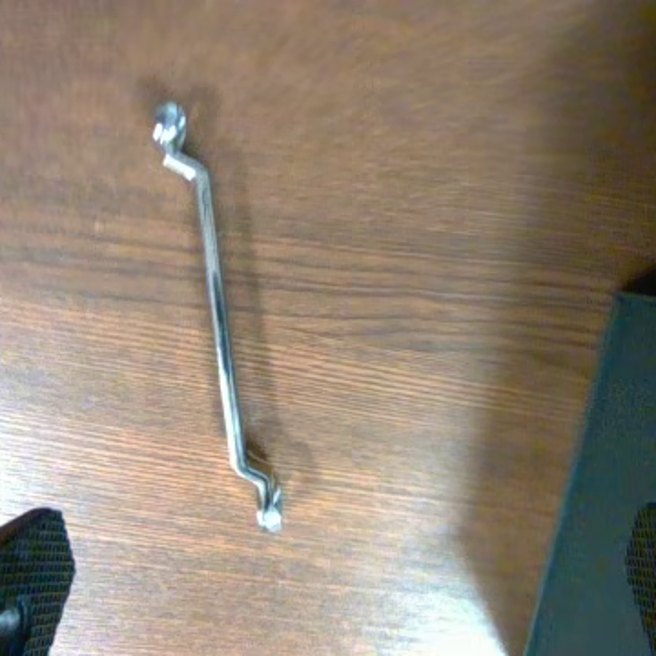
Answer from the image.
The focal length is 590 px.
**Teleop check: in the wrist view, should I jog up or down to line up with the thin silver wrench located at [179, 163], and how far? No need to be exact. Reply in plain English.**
It's 0.03 m up.

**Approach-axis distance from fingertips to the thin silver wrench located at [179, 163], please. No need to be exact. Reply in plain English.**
Around 0.14 m forward.

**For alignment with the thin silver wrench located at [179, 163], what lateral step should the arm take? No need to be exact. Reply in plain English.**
Should be 0.06 m to the left.

